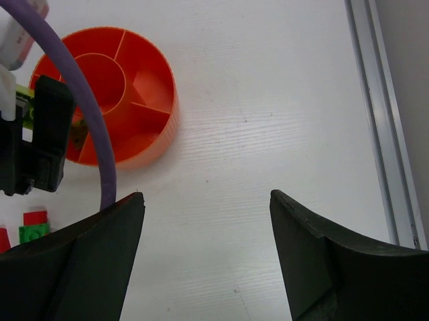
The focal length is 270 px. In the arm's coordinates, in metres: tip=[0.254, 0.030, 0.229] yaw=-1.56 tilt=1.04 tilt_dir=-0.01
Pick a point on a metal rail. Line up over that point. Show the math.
Metal rail: at (382, 120)
Spot straight below the gripper: (206, 203)
Error right in the image ~ 0.264 m
Error up in the image ~ 0.119 m
Image right, in the arm's axes = (cos(yaw), sin(yaw)) = (cos(-1.56), sin(-1.56)) = (0.011, -1.000)
Image up, in the arm's axes = (-sin(yaw), cos(yaw)) = (1.000, 0.011)
Move = error right * image right + error up * image up = 0.264 * (0.011, -1.000) + 0.119 * (1.000, 0.011) = (0.122, -0.263) m
New position = tip + move = (0.254, 0.030) + (0.122, -0.263) = (0.376, -0.233) m
Length of the move = sqrt(0.122**2 + (-0.263)**2) = 0.290 m
Lined up to begin with (within 0.02 m)? 0.290 >= 0.02, so no
